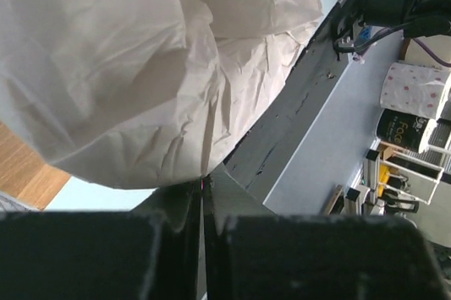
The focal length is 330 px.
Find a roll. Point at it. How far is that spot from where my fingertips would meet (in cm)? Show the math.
Where the fingertips would meet: pixel (202, 145), depth ≈ 14.9 cm
Roll: pixel (417, 90), depth ≈ 67.2 cm
Ahead = object depth - fingertip depth = 67.2 - 14.9 = 52.3 cm
Right of the fingertips ≈ 43.4 cm
Down from the fingertips ≈ -4.8 cm
Total distance = √(ahead² + right² + down²) = √(52.3² + 43.4² + (-4.8)²) = 68.1 cm
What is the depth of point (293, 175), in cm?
47.3
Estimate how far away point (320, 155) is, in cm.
54.4
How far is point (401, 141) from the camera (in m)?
0.750
